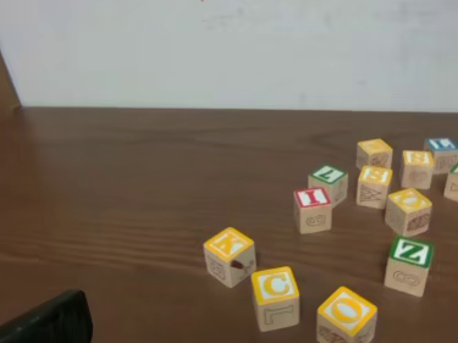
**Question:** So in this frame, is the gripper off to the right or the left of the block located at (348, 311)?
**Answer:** left

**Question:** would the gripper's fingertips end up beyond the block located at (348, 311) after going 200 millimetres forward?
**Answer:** yes

